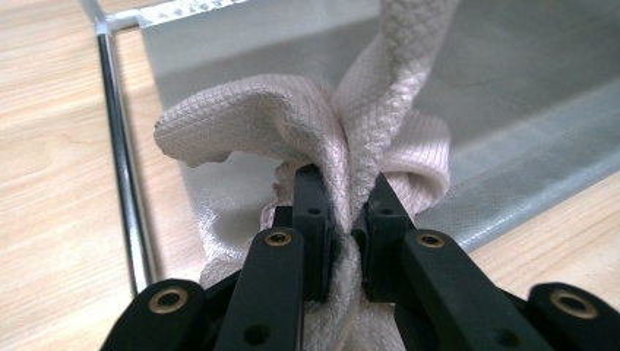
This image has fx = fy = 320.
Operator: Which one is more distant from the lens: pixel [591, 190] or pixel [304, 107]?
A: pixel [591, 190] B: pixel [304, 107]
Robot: A
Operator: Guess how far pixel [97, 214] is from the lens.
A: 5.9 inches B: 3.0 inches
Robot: A
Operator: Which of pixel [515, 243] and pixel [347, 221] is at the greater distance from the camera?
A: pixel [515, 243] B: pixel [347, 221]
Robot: A
